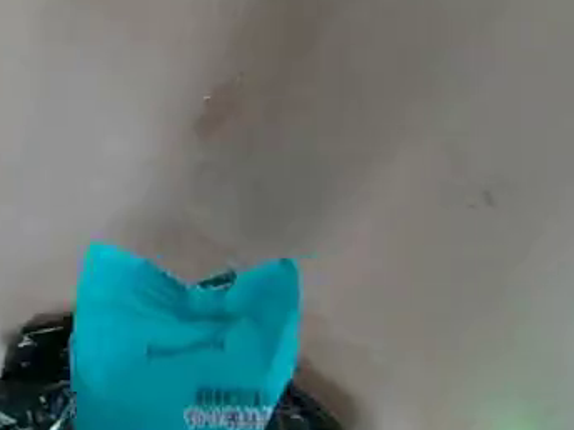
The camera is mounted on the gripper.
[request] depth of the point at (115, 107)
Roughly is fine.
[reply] approx. 46cm
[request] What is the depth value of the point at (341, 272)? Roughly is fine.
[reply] approx. 54cm
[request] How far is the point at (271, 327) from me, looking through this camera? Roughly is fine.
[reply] approx. 15cm
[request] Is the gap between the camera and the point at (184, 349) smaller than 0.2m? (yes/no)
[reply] yes
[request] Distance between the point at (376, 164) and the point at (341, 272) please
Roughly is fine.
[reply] approx. 11cm
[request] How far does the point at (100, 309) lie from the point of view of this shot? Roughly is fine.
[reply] approx. 14cm
